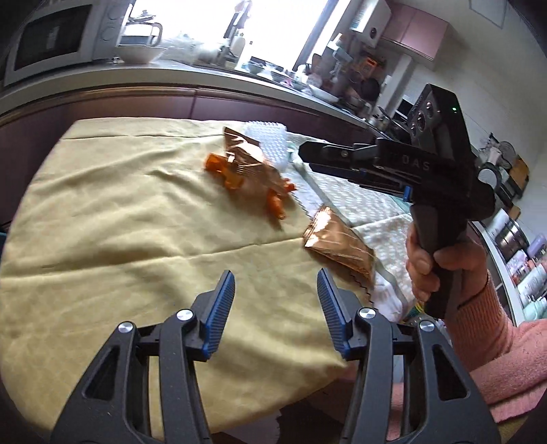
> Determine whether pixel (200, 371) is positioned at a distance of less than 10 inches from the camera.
yep
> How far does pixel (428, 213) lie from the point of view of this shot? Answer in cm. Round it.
Looks like 15 centimeters.
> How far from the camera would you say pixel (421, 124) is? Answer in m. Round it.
The camera is 0.16 meters from pixel (421, 124).
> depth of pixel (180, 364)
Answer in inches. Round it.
2 inches from the camera.
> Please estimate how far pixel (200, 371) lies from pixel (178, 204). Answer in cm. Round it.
About 16 centimeters.
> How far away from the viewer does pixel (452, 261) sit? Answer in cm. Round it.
13 centimeters, roughly.
